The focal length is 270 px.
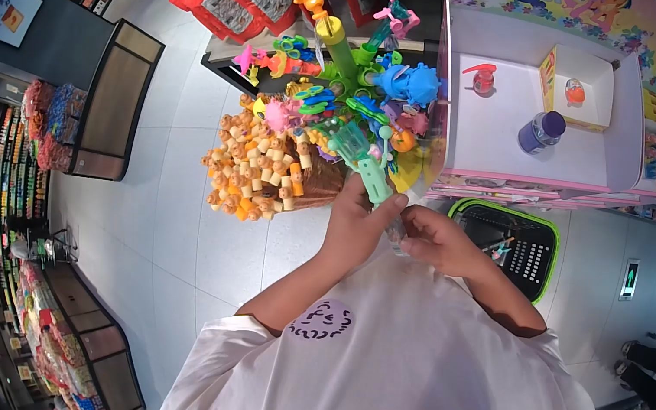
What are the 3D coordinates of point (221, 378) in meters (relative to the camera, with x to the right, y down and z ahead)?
(-0.112, 0.173, 0.213)

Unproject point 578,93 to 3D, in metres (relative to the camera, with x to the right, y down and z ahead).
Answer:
(0.543, -0.245, 0.350)

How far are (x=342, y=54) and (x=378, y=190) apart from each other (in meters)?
0.28

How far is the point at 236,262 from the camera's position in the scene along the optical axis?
5.379ft

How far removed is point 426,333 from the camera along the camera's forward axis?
0.24 meters

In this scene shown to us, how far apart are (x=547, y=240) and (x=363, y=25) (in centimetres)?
105.9

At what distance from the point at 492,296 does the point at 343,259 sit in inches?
9.06

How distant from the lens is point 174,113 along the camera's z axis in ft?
6.14

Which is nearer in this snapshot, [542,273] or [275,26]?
[275,26]

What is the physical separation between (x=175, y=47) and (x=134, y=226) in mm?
1733

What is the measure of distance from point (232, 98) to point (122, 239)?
68.63 inches

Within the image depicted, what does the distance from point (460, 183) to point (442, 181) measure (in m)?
0.07

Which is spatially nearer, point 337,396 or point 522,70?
point 337,396

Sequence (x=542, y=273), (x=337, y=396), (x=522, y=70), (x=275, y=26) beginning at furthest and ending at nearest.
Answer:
1. (x=542, y=273)
2. (x=275, y=26)
3. (x=522, y=70)
4. (x=337, y=396)

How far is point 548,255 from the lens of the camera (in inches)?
31.82

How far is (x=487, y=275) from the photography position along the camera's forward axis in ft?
1.01

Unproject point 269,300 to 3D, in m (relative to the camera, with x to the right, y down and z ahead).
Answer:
(-0.086, 0.135, 0.357)

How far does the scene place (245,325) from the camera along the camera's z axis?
0.34 metres

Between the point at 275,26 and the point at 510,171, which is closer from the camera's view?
the point at 510,171

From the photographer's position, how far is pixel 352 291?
32.5cm

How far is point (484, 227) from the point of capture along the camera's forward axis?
1.21 m

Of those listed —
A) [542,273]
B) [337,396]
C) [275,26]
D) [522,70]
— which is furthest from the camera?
[542,273]

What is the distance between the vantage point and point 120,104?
1728 mm
